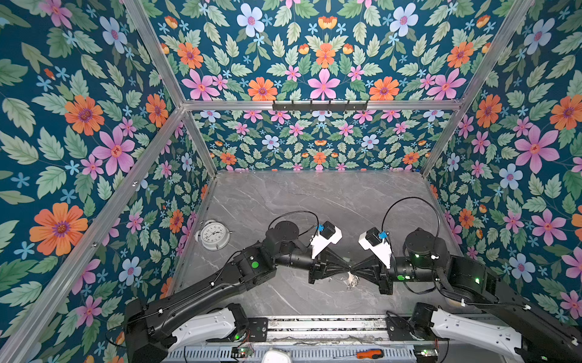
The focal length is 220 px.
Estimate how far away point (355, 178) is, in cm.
120.8
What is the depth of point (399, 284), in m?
0.852
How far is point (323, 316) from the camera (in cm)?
78.6
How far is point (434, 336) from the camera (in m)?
0.647
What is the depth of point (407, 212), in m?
1.066
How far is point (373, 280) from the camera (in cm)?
54.9
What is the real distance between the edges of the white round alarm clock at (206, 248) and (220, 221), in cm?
12.1
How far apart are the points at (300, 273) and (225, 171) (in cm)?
73.7
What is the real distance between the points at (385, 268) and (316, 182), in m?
0.735
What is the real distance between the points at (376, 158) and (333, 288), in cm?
71.5
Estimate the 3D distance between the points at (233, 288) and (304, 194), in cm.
70.8
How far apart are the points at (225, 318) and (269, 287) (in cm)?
24.9
